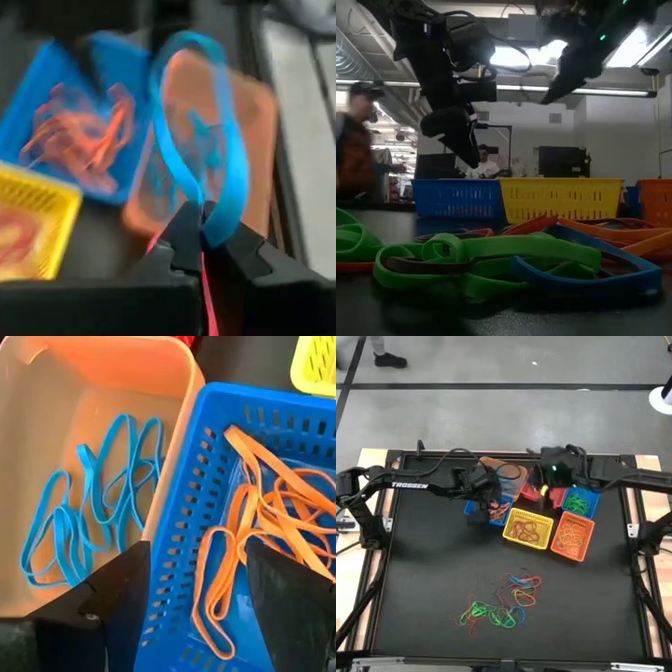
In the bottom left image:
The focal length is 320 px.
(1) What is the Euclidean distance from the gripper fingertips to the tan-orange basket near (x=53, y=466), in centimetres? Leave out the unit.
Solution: 17.2
